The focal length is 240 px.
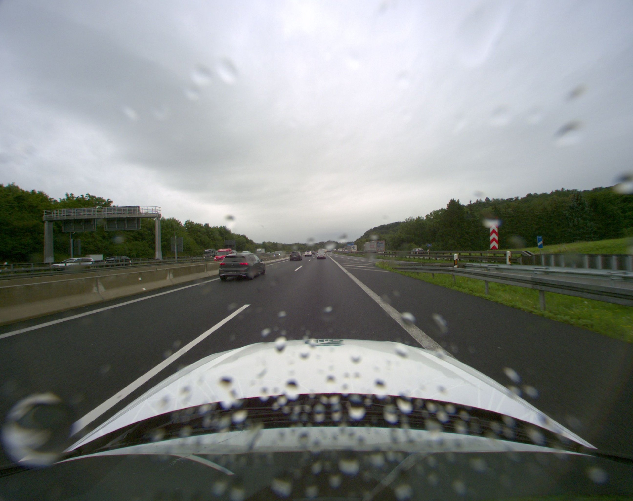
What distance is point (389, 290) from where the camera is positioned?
872cm

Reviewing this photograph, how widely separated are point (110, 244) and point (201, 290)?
5690 centimetres

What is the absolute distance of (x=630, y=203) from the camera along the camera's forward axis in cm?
7260

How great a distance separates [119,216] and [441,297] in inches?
1692

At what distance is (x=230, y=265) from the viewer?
1148 cm

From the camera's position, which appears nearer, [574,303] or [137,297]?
[574,303]

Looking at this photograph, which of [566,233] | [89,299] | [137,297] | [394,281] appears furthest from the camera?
[566,233]

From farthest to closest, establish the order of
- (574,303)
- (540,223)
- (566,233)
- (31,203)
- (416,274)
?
(540,223)
(566,233)
(31,203)
(416,274)
(574,303)

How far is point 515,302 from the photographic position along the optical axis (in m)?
6.39

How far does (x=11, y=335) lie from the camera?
454 centimetres

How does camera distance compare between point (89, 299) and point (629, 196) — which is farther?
point (629, 196)

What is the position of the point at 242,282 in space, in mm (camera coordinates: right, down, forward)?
(-3875, 1627, 11629)

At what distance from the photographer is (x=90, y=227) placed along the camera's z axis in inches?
1410

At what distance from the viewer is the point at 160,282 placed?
1034 centimetres

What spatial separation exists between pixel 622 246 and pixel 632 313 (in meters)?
29.9

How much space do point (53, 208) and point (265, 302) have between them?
5602 cm

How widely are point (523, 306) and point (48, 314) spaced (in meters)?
12.0

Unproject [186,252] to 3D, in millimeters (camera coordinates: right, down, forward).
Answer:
(-43754, 1065, 77194)

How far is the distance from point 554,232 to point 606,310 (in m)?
88.6

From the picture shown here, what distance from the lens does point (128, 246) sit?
53.1 metres

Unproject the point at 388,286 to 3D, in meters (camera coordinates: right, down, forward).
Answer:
(2.85, 1.54, 9.93)

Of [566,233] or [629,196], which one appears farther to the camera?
[629,196]

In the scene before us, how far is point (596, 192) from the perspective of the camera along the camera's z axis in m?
79.0
